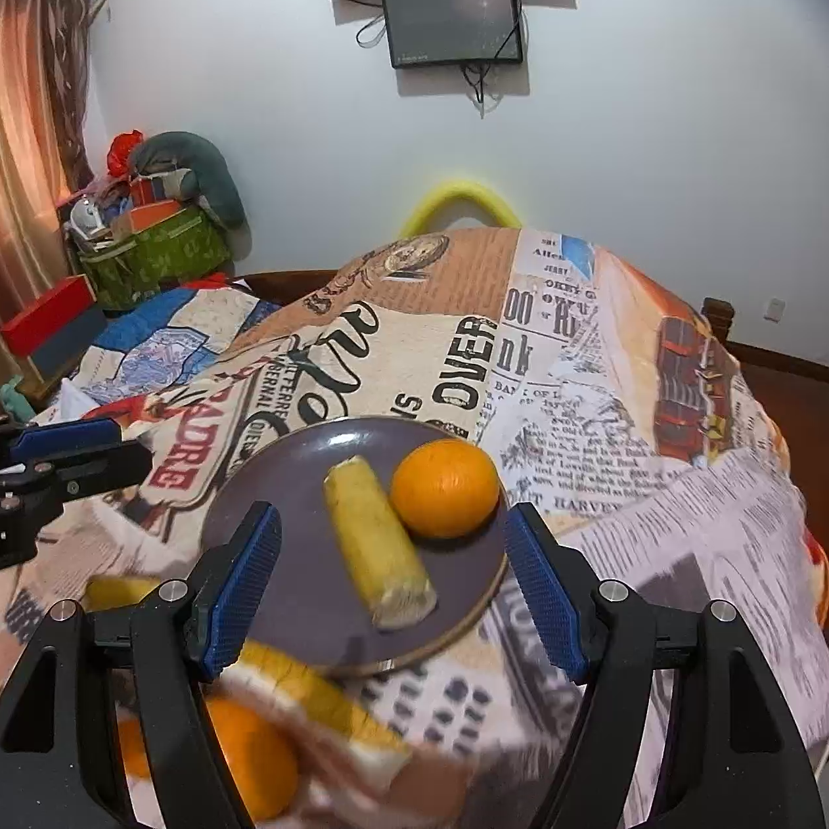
the orange @ (443, 486) physical width - 2 inches
measured depth of the orange @ (443, 486) - 8 inches
direct distance the dark purple plate @ (312, 613)–the orange @ (443, 486) - 4 inches
